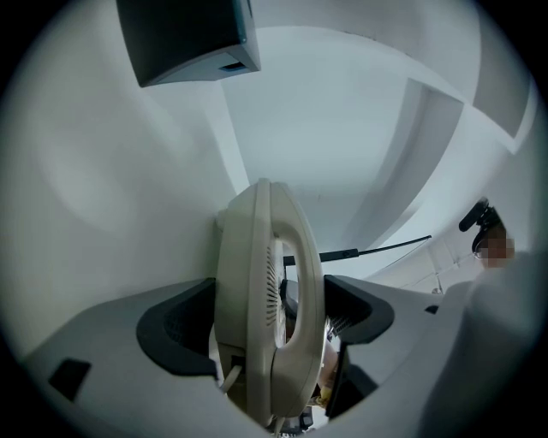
| extra depth of the point at [340, 244] over the point at [304, 192] | 41 cm. |
| camera depth of the point at [345, 236] | 91 cm. |
| the point at [387, 151] depth estimate | 40 cm. |
| depth order the point at [285, 98] vs the point at [365, 237] - farther | The point at [365, 237]. |
